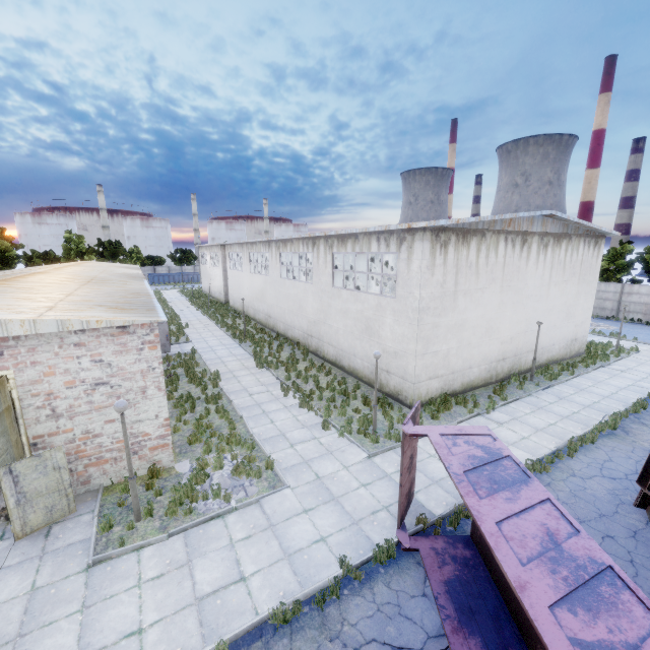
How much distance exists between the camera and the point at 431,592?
269 inches

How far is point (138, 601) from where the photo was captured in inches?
264

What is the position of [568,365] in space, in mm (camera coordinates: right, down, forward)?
(15062, 2484, 20125)

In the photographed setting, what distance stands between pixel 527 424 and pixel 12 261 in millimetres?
60601

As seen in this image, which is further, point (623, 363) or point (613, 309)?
point (613, 309)

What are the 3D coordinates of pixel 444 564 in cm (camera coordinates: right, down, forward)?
(270, 541, 735)

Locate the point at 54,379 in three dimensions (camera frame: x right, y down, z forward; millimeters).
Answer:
(-7378, 1481, 8859)

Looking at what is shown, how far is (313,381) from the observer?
57.9ft

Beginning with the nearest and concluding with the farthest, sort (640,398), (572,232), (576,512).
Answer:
(576,512) < (640,398) < (572,232)

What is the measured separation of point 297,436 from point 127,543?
19.9 feet

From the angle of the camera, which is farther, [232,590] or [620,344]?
[620,344]

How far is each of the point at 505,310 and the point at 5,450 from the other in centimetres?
1972

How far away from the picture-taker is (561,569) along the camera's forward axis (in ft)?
13.3

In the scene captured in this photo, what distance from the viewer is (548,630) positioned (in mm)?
3406

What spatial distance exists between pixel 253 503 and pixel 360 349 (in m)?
10.0

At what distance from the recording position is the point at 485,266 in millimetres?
15383

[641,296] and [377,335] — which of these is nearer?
[377,335]

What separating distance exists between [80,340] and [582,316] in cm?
2681

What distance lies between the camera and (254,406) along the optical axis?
1510 centimetres

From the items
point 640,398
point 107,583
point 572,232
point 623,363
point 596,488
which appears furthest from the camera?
point 623,363

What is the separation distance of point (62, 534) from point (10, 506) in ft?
4.62

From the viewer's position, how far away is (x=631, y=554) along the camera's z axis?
304 inches

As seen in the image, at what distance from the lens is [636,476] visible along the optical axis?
1036 centimetres
